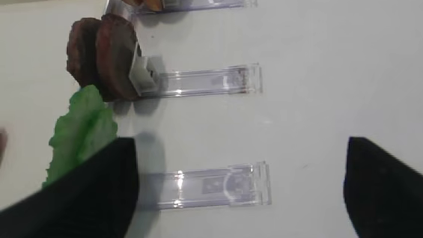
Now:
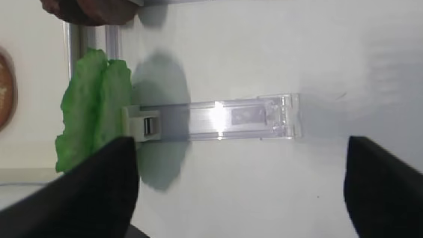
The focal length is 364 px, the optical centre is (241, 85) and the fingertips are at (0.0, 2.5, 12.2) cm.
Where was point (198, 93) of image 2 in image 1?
[173, 167]
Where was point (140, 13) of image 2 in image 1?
[135, 104]
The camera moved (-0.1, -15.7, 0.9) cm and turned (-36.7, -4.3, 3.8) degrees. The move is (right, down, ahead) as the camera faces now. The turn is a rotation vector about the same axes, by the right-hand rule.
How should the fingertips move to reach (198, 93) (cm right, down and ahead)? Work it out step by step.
In image 1: (173, 167)
Lens distortion: small
Corrected for the turn = (173, 167) rotated by (36.7, 4.3, -3.8) degrees = (196, -73)
Parallax in y = -73 − 93 = -166 px
Pixels from centre = -73 − 85 = -158 px
Depth = (focal length × move down − pixels from centre × move ahead) ÷ parallax = (364 × (-15.7) − (-158) × 0.9) ÷ (-166) = (-5714.8 − (-142.2)) ÷ (-166) = -5572.6 ÷ (-166) = 33.6 cm
Right of the camera = (x − centre x) × depth ÷ focal length = (198 − 241) × 33.6 ÷ 364 = -4.0 cm
Down from the camera = (y − centre y) × depth ÷ focal length = (93 − 85) × 33.6 ÷ 364 = 0.7 cm
Offset = (right, down, depth) − fingertips = (-4.0, 0.7, 33.6) − (0.0, 2.5, 12.2) = (-4.0, -1.8, 21.4) cm
Would closing now pinch that exact spot? no
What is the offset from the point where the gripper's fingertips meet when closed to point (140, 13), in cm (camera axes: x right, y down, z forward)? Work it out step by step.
In image 1: (135, 104)
Lens distortion: small
Corrected for the turn = (135, 104) rotated by (36.7, 4.3, -3.8) degrees = (141, -147)
Parallax in y = -147 − 13 = -160 px
Pixels from centre = -147 − 85 = -232 px
Depth = (focal length × move down − pixels from centre × move ahead) ÷ parallax = (364 × (-15.7) − (-232) × 0.9) ÷ (-160) = (-5714.8 − (-208.8)) ÷ (-160) = -5506 ÷ (-160) = 34.4 cm
Right of the camera = (x − centre x) × depth ÷ focal length = (140 − 241) × 34.4 ÷ 364 = -9.5 cm
Down from the camera = (y − centre y) × depth ÷ focal length = (13 − 85) × 34.4 ÷ 364 = -6.8 cm
Offset = (right, down, depth) − fingertips = (-9.5, -6.8, 34.4) − (0.0, 2.5, 12.2) = (-9.5, -9.3, 22.2) cm
Would closing now pinch that exact spot? no
